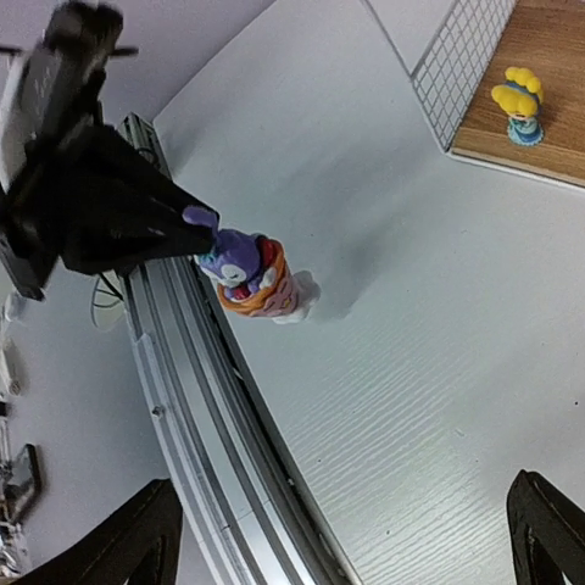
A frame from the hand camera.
Prompt: Estimate the left/right move needed to align the gripper with the toy at [519, 96].
A. left 11 cm
B. right 11 cm
Response: B

Prompt: What forward advance puts the fingertips level with the toy at [519, 96]?
A. 31 cm
B. 53 cm
C. 18 cm
Response: C

